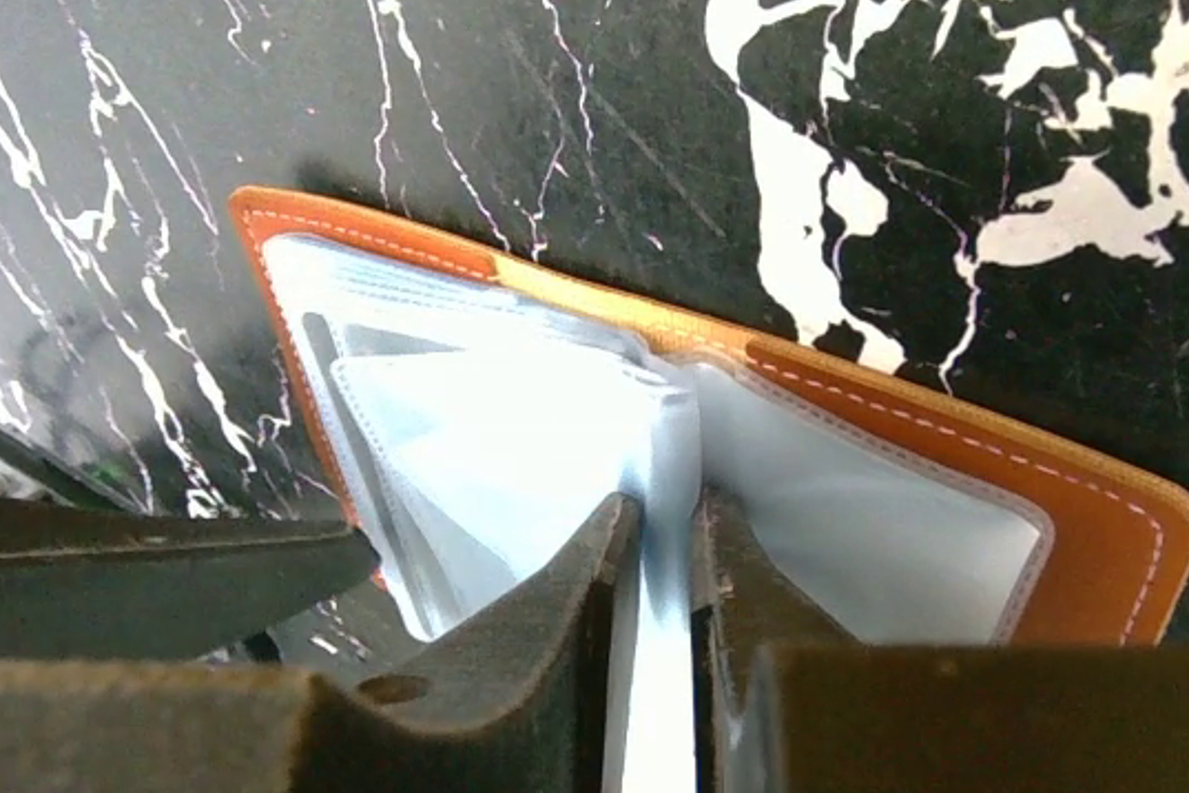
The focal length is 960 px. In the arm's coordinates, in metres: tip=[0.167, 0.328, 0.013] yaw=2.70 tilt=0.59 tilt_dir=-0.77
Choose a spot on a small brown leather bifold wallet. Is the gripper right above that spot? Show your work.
Small brown leather bifold wallet: pixel (519, 393)
Going straight down, the gripper lands at: (662, 511)
Gap right in the picture ≈ -0.027 m
Gap up in the picture ≈ 0.012 m
Picture right, in the arm's axes = (cos(yaw), sin(yaw)) = (cos(2.70), sin(2.70)) = (-0.904, 0.427)
Picture up, in the arm's axes = (-sin(yaw), cos(yaw)) = (-0.427, -0.904)
Move = gap right · picture right + gap up · picture up = -0.027 · (-0.904, 0.427) + 0.012 · (-0.427, -0.904) = (0.019, -0.022) m
Target = tip + move = (0.167, 0.328) + (0.019, -0.022) = (0.186, 0.306) m
Distance to move = √(0.019² + (-0.022)²) = 0.029 m
Lined up (within 0.02 m)? 0.029 ≥ 0.02, so no
